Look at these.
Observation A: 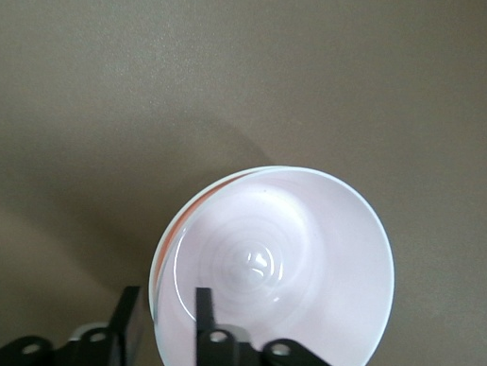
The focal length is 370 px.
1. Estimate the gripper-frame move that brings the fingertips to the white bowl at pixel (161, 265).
left: 0.005 m, up: 0.009 m and forward: 0.030 m
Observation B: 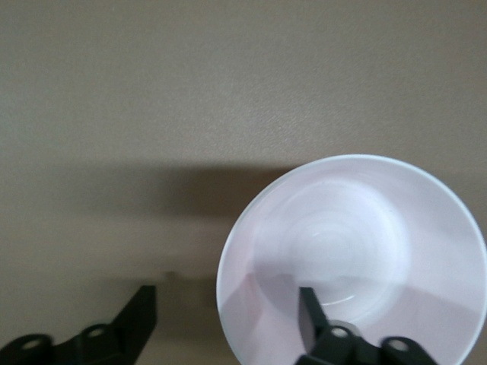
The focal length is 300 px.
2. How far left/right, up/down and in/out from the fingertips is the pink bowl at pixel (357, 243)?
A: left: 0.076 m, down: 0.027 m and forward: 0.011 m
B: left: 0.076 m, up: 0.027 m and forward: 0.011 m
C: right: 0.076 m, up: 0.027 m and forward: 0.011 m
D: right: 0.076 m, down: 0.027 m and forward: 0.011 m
C: right: 0.076 m, up: 0.027 m and forward: 0.011 m
